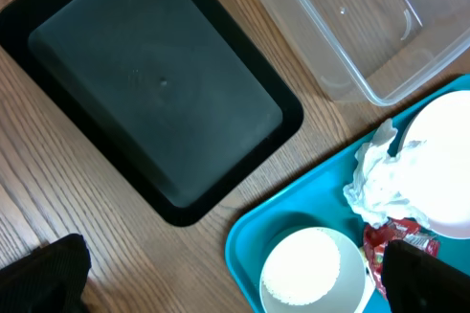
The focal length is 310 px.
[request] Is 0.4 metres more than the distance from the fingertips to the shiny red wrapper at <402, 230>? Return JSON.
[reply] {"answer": true}
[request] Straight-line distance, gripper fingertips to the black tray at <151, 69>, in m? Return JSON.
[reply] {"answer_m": 0.287}
